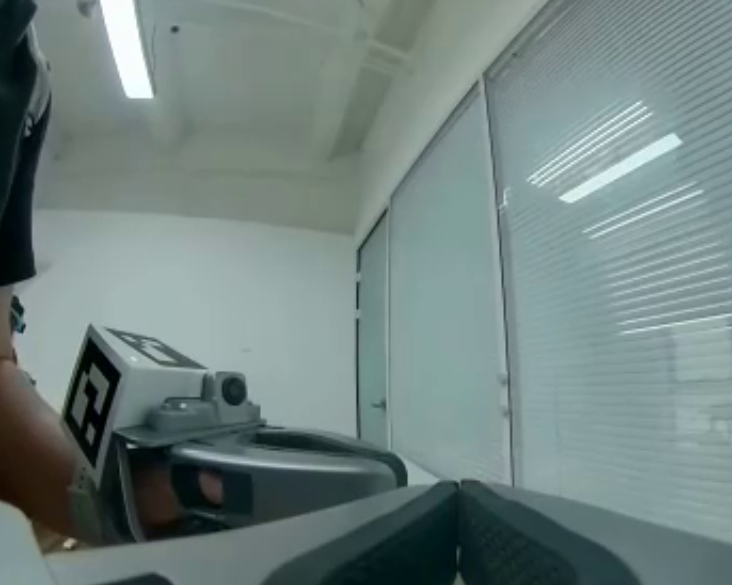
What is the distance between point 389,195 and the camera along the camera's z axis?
215.2 cm

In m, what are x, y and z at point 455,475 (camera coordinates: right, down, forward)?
(0.311, 0.693, 1.072)

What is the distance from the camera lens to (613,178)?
57.0 centimetres

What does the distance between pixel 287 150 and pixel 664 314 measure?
336.9 cm

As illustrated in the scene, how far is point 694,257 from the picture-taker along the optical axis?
382 millimetres

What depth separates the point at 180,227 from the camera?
9.196 ft

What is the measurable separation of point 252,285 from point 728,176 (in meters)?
2.944

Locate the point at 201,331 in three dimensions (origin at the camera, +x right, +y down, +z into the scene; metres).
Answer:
(-1.357, 0.301, 2.640)

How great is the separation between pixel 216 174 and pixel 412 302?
7.958 ft

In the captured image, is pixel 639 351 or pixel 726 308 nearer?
pixel 726 308

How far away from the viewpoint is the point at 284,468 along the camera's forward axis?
127 millimetres

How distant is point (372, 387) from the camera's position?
2.242 meters

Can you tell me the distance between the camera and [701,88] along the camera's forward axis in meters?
0.352

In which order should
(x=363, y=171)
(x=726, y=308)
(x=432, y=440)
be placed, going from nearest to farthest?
1. (x=726, y=308)
2. (x=432, y=440)
3. (x=363, y=171)

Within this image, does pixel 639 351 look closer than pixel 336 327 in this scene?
Yes

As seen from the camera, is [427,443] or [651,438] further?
[427,443]

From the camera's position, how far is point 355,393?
2.724 m

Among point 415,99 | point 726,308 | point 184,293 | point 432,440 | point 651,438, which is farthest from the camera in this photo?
point 184,293

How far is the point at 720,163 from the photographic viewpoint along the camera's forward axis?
331 millimetres

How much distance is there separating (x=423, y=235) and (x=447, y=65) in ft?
3.087

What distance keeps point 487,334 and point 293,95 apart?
2.733 meters

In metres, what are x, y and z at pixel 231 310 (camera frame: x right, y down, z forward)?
(-1.122, 0.139, 2.723)

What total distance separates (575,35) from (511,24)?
419 mm
